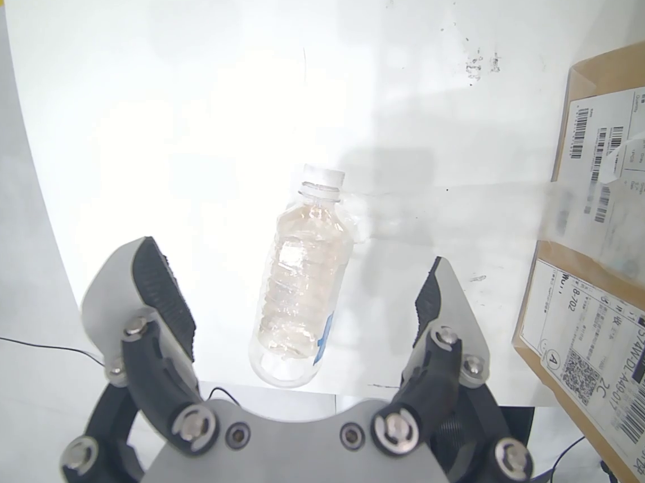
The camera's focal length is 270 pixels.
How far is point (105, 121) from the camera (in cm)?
23.7
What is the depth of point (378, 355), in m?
0.275
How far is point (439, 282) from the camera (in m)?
0.108
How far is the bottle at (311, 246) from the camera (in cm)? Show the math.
Real span ~ 18.5 cm
Edges: (280, 387), (329, 170)
Apparent span = sqrt((329 - 280)**2 + (387 - 170)**2) = 222 px
Depth = focal length * real span / apparent span = 270 * 18.5 / 222 = 22.5 cm
